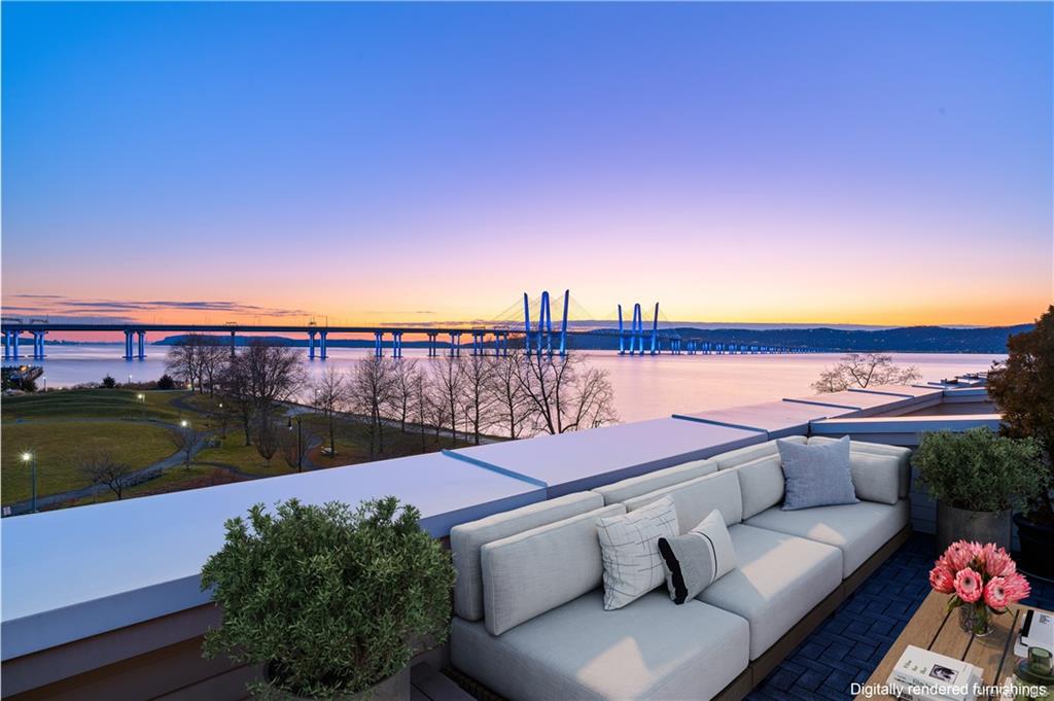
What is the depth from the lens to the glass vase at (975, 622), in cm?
160.4
